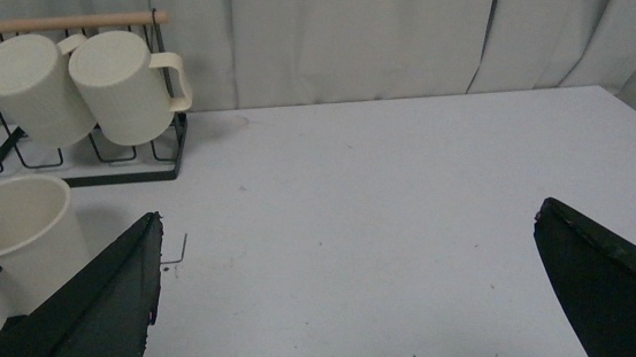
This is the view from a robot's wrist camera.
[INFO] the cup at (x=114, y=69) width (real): 10.0 centimetres.
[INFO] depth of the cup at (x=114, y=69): 42.7 centimetres.
